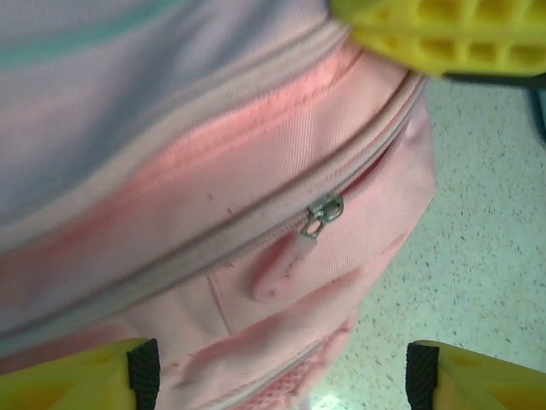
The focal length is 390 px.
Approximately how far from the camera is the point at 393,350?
27.6cm

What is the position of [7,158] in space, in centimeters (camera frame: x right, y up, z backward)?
(-7.5, 1.3, -10.9)

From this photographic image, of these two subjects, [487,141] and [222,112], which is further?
[487,141]

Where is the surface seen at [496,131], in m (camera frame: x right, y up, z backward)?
(0.229, 0.075, -0.396)

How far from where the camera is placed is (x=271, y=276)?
13.7cm

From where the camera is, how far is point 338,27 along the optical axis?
0.118 meters

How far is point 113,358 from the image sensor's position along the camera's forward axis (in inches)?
3.05

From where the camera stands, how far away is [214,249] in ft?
0.405

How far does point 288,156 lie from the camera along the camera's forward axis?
129 millimetres

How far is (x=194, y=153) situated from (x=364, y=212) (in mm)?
68

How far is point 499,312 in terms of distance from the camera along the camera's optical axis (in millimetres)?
326

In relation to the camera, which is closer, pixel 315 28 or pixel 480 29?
pixel 480 29

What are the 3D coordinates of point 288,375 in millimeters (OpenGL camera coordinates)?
(6, -69, -155)

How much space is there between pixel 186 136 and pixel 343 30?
0.187 feet

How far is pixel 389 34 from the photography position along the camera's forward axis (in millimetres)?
111

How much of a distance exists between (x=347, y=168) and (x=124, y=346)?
88 mm

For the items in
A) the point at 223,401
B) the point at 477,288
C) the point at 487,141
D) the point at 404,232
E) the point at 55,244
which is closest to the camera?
the point at 55,244

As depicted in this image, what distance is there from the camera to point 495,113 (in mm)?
404

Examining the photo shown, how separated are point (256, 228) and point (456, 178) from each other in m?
0.286

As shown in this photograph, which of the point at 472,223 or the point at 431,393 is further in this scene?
the point at 472,223

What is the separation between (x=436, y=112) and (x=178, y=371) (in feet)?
1.093

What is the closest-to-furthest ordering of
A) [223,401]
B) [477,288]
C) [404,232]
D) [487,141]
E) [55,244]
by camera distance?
[55,244]
[223,401]
[404,232]
[477,288]
[487,141]

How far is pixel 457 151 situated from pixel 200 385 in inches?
12.73
